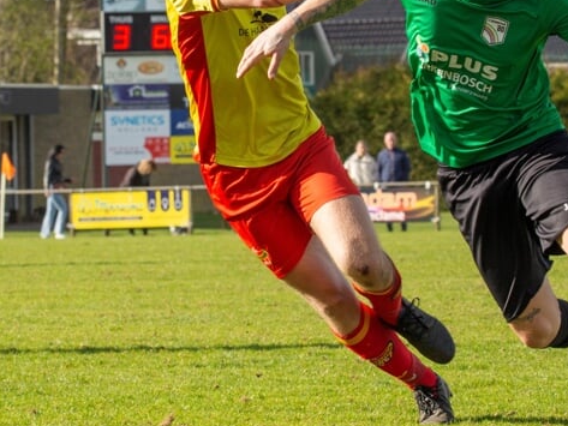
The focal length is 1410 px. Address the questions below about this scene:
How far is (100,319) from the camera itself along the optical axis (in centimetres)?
1094

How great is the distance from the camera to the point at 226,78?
612 cm

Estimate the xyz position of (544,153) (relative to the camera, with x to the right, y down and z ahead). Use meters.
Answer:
(1.08, -0.25, 5.86)

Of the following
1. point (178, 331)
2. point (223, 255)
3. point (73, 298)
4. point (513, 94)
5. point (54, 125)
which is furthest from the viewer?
point (54, 125)

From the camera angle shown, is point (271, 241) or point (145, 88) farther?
point (145, 88)

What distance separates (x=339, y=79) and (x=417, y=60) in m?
38.8

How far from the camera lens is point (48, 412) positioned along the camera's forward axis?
6.55 metres

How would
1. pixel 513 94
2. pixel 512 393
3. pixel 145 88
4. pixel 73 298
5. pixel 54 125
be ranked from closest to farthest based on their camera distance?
pixel 513 94 → pixel 512 393 → pixel 73 298 → pixel 145 88 → pixel 54 125

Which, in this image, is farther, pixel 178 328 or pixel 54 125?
pixel 54 125

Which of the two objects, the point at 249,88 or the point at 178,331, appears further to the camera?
the point at 178,331

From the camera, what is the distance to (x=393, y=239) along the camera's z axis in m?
23.8

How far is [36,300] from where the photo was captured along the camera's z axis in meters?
12.8

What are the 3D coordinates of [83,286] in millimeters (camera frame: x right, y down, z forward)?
(-2040, 744, 14366)

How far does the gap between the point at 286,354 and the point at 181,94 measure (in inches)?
994

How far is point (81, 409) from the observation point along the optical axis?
6.62 metres

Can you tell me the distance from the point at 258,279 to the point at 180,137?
62.4 ft

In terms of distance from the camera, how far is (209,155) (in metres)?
6.24

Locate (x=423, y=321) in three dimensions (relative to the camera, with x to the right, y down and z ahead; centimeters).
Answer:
(62, 48, 630)

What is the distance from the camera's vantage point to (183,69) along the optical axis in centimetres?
626

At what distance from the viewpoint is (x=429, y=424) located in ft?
20.1

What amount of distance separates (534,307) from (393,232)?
21023 mm

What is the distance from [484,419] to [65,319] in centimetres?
538

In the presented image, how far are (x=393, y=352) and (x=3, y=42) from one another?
140 ft
